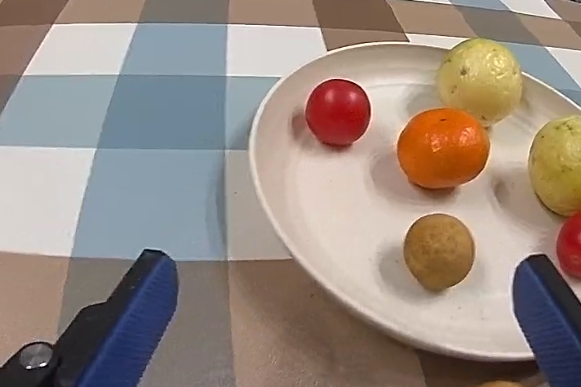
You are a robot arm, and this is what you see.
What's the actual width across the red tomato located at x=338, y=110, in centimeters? 3.4 cm
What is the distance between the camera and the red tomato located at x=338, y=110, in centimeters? 24.6 cm
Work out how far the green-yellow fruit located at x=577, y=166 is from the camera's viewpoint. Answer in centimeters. 22.2 cm
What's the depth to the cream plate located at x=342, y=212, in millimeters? 230 mm
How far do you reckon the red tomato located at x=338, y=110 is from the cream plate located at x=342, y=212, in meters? 0.052 m
